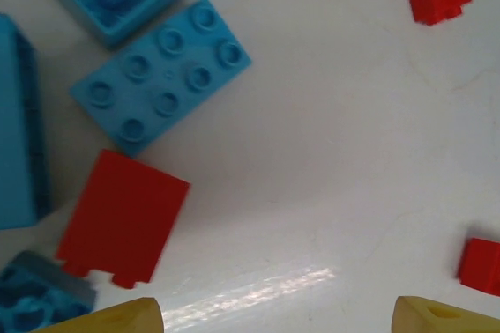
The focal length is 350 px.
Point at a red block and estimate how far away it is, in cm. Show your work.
Position in the image: (123, 218)
Edge pixels: (101, 270), (146, 166)
Span in pixels = √((146 - 101)² + (270 - 166)²) = 113 px
Real span ≈ 3.8 cm
Depth = focal length × real span / span in pixels = 350 × 3.8 / 113 = 11.8 cm
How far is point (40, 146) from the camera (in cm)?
12.1
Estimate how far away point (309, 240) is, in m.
0.182
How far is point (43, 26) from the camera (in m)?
0.129
